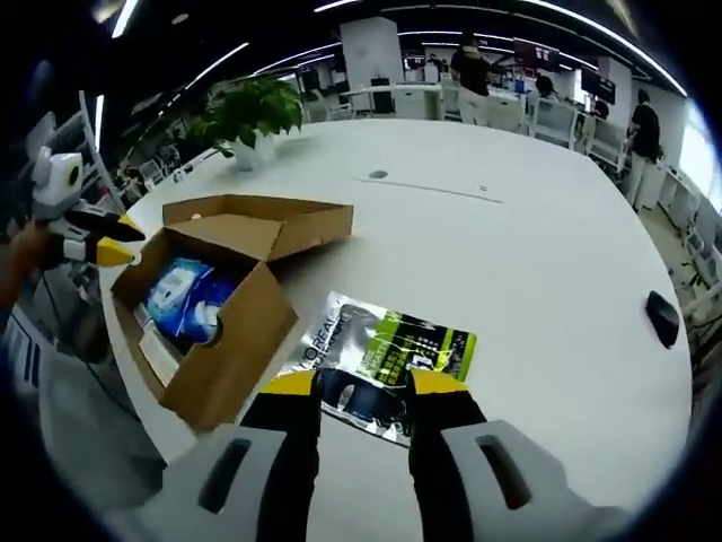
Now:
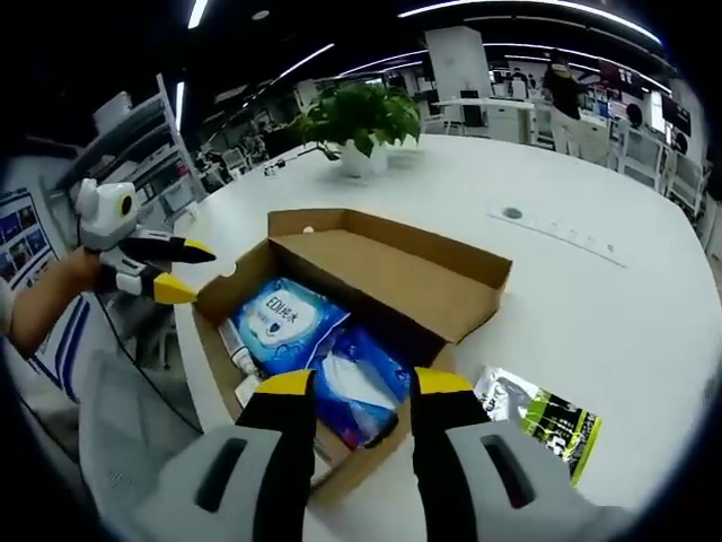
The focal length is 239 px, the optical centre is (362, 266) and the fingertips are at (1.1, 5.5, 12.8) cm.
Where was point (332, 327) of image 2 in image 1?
[200, 280]
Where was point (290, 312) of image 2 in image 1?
[178, 280]
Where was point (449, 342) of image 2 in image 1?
[260, 261]
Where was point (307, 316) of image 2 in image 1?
[188, 279]
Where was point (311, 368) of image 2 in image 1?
[186, 313]
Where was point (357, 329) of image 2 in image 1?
[222, 281]
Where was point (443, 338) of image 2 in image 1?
[258, 259]
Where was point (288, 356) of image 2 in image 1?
[174, 311]
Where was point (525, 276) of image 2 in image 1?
[378, 221]
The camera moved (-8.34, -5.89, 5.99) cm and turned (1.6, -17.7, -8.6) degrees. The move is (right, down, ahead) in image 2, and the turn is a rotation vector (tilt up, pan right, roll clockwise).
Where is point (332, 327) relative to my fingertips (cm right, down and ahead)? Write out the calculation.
In image 1: (200, 280)
Lens distortion: too large to triangulate
Depth ≈ 22.3 cm
Right of the camera ≈ -2.8 cm
Down from the camera ≈ 5.9 cm
From the fingertips = (right, down, depth) − fingertips = (-2.8, 5.9, 22.3) − (1.1, 5.5, 12.8) = (-3.9, 0.4, 9.5) cm
Between the fingers? no
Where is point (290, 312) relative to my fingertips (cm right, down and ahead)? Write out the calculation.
In image 1: (178, 280)
Lens distortion: too large to triangulate
Depth ≈ 26.9 cm
Right of the camera ≈ -8.5 cm
Down from the camera ≈ 5.4 cm
From the fingertips = (right, down, depth) − fingertips = (-8.5, 5.4, 26.9) − (1.1, 5.5, 12.8) = (-9.6, -0.1, 14.1) cm
Between the fingers? no
